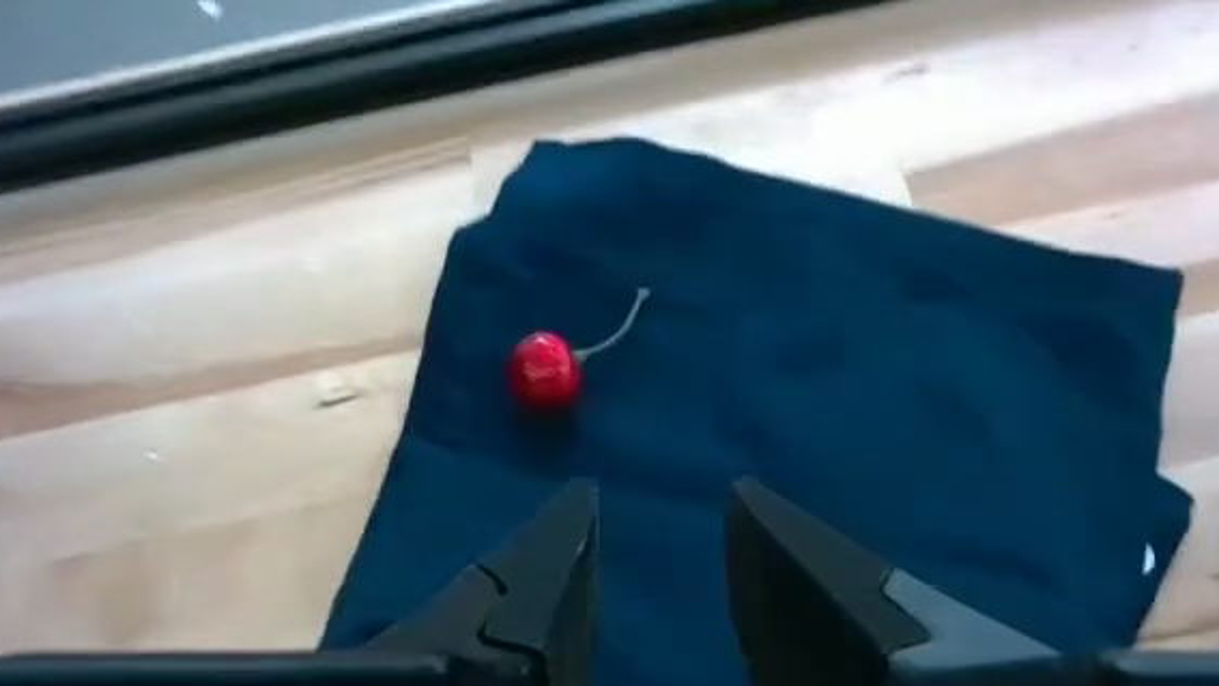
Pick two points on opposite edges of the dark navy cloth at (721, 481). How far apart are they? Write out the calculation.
Real size ≈ 22.0 cm
Edges: (409, 405), (1156, 588)
Size in pixels = sqrt((1156 - 409)^2 + (588 - 405)^2) = 769 px
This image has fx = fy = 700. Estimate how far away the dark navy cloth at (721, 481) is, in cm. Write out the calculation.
Depth = focal length * real size / size in pixels = 700 * 22.0 / 769 = 20.0 cm
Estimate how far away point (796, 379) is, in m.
0.212
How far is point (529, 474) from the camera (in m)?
0.207
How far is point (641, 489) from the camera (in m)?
0.201
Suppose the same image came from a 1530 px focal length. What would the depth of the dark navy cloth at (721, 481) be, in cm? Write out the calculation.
Depth = focal length * real size / size in pixels = 1530 * 22.0 / 769 = 43.8 cm
